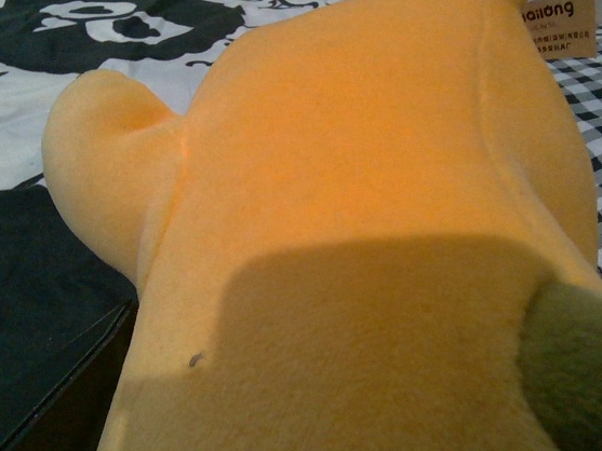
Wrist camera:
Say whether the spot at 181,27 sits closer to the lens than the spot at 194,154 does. No
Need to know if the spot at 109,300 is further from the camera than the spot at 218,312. Yes
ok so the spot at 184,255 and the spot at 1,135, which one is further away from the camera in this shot The spot at 1,135
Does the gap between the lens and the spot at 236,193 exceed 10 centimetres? No
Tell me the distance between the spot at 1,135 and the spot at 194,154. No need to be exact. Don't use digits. Twenty-seven centimetres
